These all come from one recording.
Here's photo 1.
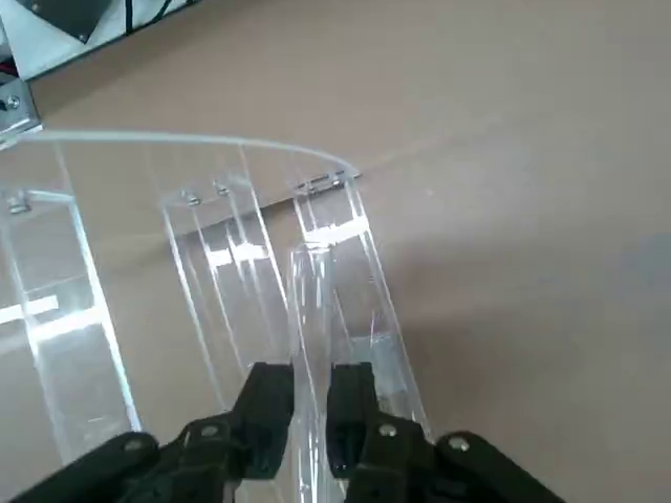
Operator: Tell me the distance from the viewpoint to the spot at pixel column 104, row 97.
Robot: 0.36 m
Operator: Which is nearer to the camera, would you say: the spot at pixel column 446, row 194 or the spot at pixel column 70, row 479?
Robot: the spot at pixel column 70, row 479
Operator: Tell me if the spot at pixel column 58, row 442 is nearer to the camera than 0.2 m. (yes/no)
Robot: no
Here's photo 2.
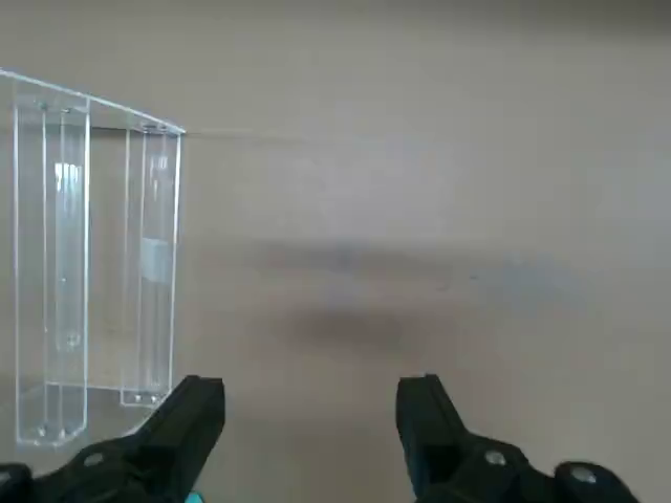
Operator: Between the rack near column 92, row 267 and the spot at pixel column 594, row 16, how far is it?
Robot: 0.62 m
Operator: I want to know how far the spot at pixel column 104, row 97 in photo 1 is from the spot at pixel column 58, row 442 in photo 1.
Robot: 0.32 m
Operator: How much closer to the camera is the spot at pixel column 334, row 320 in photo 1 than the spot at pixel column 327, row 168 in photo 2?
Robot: 0.13 m
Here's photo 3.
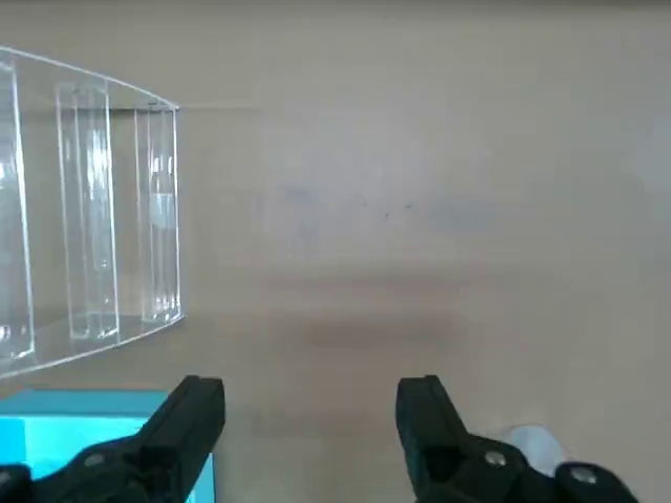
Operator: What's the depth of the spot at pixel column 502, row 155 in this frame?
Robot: 0.58 m
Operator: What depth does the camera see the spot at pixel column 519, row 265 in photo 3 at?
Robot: 0.60 m
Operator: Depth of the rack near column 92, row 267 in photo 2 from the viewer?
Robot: 0.47 m
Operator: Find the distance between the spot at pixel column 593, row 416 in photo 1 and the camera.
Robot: 0.29 m
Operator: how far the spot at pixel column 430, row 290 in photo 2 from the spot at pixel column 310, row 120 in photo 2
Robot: 0.23 m
